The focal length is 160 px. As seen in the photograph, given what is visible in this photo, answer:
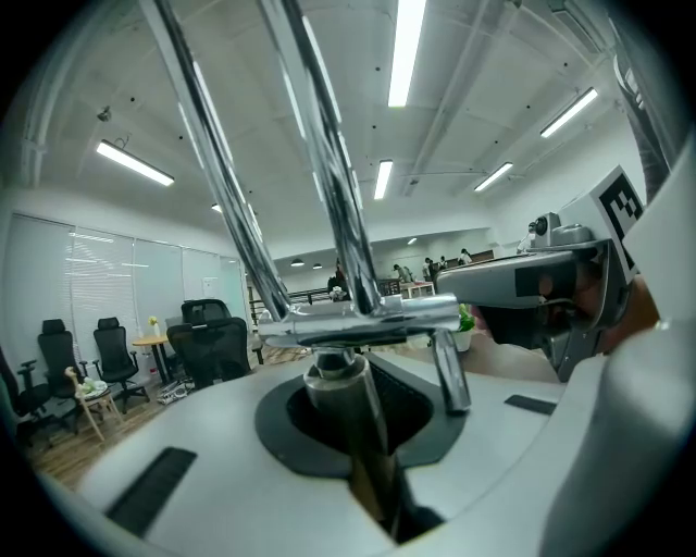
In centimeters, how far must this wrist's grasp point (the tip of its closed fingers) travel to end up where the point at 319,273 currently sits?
503.6

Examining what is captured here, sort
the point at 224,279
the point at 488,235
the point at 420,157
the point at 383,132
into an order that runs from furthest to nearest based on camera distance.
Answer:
the point at 488,235 → the point at 224,279 → the point at 420,157 → the point at 383,132

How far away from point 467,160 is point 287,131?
12.476 feet

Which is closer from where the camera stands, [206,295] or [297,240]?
[206,295]

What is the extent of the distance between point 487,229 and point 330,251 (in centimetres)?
529.1

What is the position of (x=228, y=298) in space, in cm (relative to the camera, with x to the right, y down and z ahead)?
(-323.6, 61.3, 382.9)

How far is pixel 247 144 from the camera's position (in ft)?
6.886

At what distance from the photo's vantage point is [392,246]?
5145 millimetres

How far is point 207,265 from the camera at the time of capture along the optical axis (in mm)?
3202

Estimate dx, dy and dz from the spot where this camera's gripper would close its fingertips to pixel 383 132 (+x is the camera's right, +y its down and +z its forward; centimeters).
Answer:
(60.2, -260.5, 220.9)

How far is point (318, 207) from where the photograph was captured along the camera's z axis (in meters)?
4.702

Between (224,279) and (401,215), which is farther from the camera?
(401,215)

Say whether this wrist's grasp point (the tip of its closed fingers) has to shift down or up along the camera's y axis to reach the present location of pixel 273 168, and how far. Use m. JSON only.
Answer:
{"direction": "up", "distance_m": 2.313}

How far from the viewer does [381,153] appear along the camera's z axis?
114.21 inches

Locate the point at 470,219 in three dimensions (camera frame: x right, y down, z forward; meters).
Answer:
(3.887, -1.822, 4.394)

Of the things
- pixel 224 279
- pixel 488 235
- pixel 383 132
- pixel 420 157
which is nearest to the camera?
pixel 383 132

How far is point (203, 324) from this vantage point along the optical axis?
2.491 feet

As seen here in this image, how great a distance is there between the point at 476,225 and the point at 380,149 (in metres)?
3.964

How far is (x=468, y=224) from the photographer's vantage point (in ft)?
14.497

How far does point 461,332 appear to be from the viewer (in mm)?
586

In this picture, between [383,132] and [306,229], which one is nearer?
[383,132]

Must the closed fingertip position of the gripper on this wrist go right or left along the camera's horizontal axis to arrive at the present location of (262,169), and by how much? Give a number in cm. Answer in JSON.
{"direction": "left", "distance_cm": 180.1}

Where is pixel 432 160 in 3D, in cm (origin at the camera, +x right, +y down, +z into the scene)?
(185.0, -257.1, 296.4)

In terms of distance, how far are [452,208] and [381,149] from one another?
3120 mm

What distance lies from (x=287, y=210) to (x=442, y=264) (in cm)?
531.7

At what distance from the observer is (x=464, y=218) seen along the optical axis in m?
4.412

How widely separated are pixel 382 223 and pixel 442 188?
2.133m
